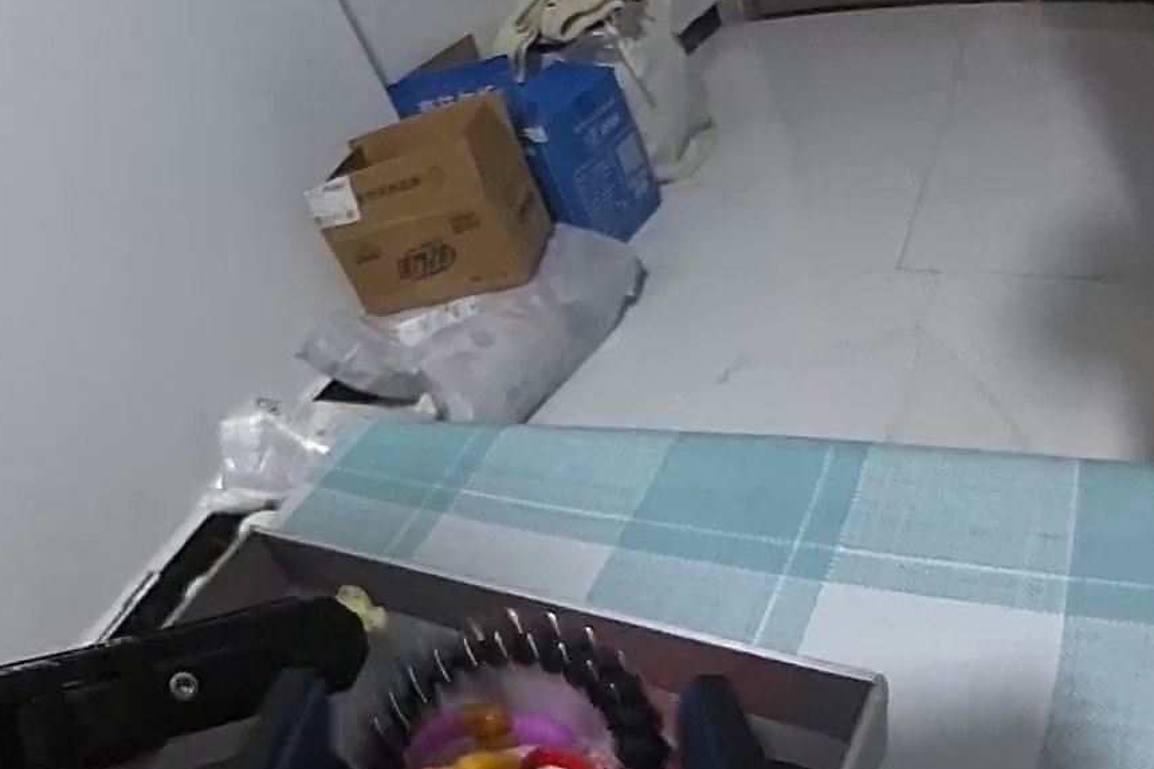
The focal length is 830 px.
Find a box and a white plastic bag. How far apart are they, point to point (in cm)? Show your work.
Box: at (430, 212), depth ≈ 103.2 cm
White plastic bag: at (489, 359), depth ≈ 101.6 cm
Gap across the image ≈ 21.1 cm
Depth gap = 103.2 - 101.6 = 1.6 cm
Distance = √(gap across the image² + depth gap²) = √(21.1² + 1.6²) = 21.2 cm
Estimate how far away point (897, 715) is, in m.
0.182
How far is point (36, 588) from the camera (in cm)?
90.5
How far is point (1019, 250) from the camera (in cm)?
93.1
